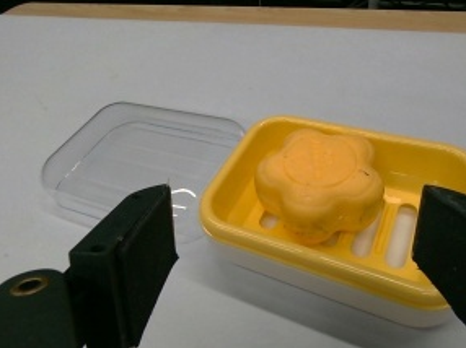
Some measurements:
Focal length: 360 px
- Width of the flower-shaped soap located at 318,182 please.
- 6.1cm.
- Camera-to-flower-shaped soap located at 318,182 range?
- 16.7cm.
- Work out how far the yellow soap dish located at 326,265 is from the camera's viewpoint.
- 15.1cm.
